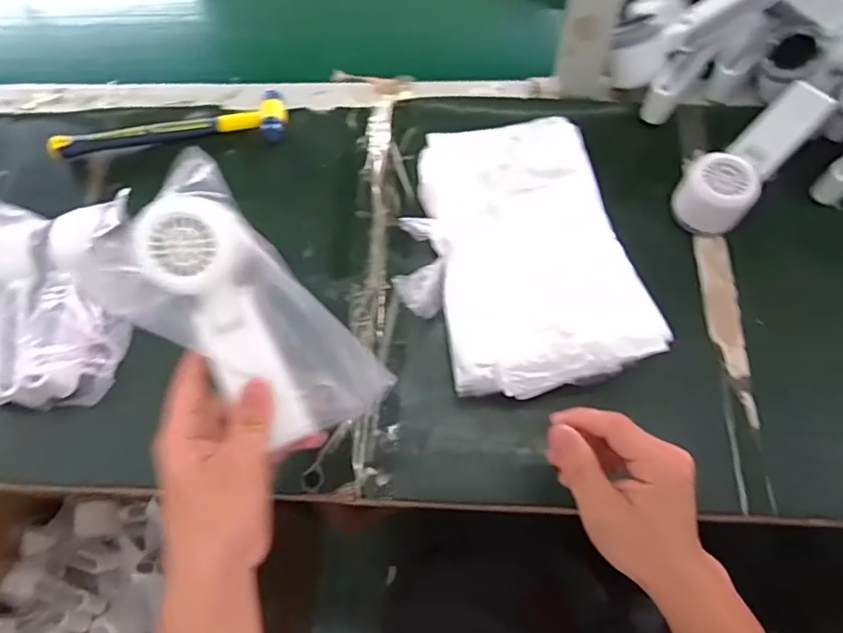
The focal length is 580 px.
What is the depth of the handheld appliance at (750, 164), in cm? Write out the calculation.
Opposite edges: (808, 83), (683, 228)
Actual size across the view ≈ 17.6 cm
Size in pixels = √((808 - 683)² + (228 - 83)²) = 191 px
Distance from the camera = focal length · actual size / size in pixels = 580 · 17.6 / 191 = 53.4 cm
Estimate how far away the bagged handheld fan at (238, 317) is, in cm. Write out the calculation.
Opposite edges: (141, 209), (351, 420)
Actual size across the view ≈ 18.4 cm
Size in pixels = √((351 - 141)² + (420 - 209)²) = 298 px
Distance from the camera = focal length · actual size / size in pixels = 580 · 18.4 / 298 = 35.8 cm
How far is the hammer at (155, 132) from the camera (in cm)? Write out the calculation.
Opposite edges: (47, 138), (289, 117)
Actual size across the view ≈ 25.7 cm
Size in pixels = √((289 - 47)² + (138 - 117)²) = 243 px
Distance from the camera = focal length · actual size / size in pixels = 580 · 25.7 / 243 = 61.3 cm
